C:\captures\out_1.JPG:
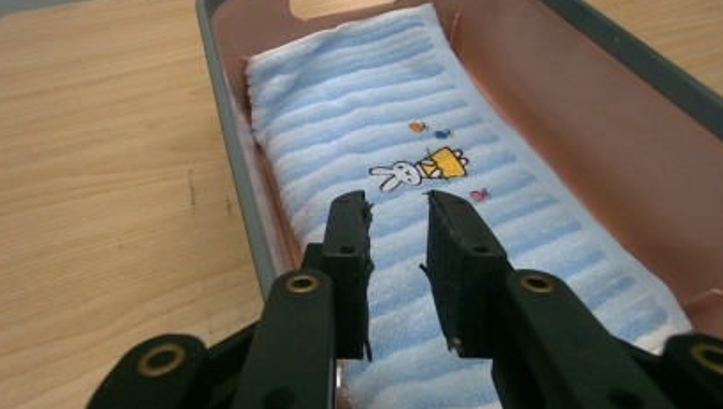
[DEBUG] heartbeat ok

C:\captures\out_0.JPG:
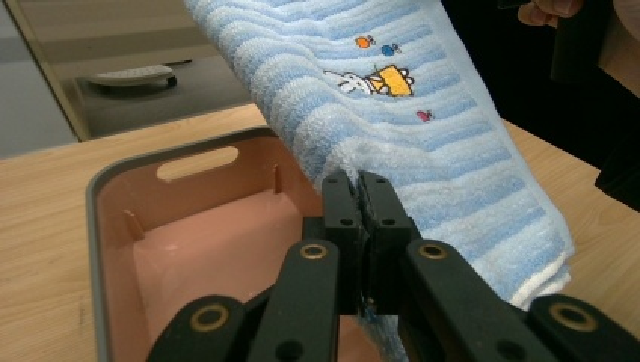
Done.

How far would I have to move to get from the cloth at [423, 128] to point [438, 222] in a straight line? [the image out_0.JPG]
5.6 cm
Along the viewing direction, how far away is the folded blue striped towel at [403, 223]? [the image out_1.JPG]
20.0 cm
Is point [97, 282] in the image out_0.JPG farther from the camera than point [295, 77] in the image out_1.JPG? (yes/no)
no
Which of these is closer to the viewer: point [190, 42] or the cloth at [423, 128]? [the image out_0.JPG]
the cloth at [423, 128]
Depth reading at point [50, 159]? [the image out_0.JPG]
43.0 cm
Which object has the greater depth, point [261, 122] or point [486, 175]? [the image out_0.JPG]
point [261, 122]
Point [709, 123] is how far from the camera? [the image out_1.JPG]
16.0 cm
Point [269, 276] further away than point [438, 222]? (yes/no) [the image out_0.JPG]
yes
